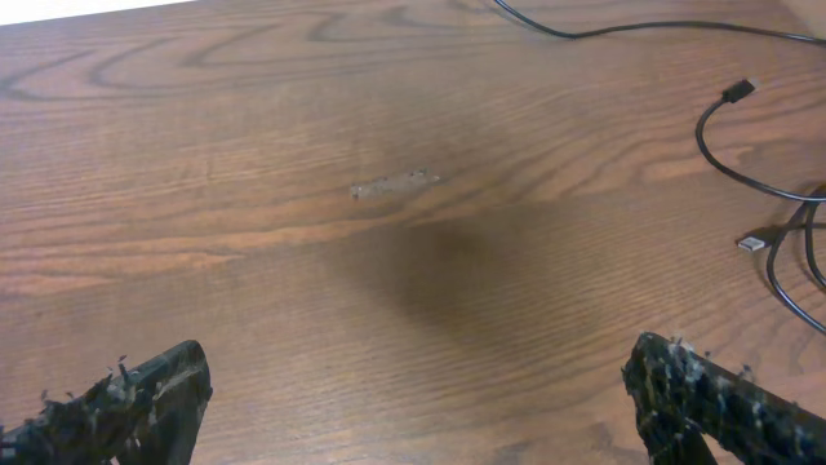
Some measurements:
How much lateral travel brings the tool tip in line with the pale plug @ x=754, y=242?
Right by 29.0 cm.
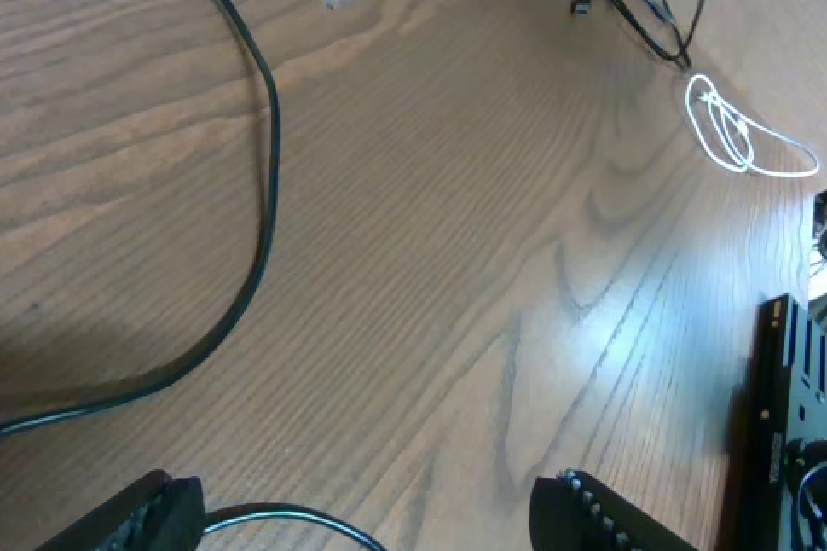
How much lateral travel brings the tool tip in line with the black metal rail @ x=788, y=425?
Right by 29.3 cm.
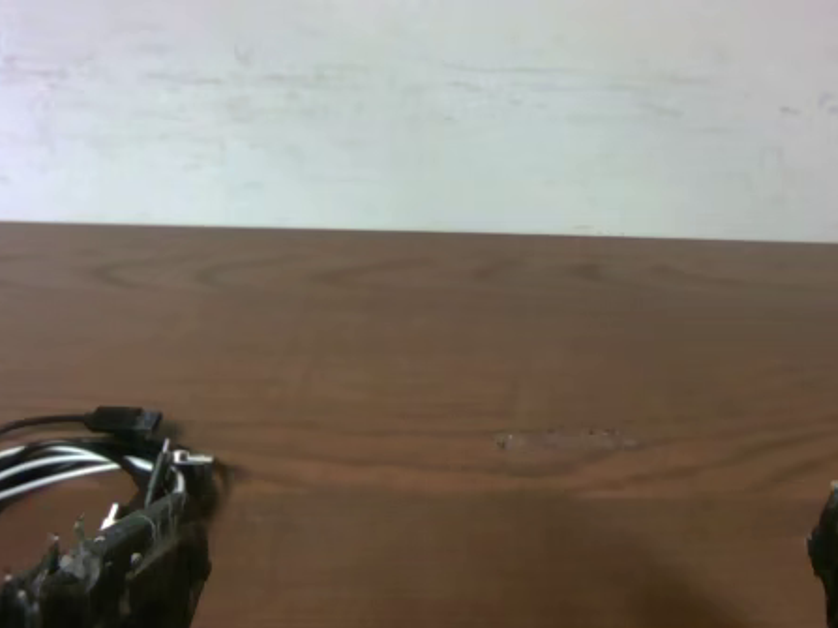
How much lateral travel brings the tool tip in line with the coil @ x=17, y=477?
Left by 24.8 cm.
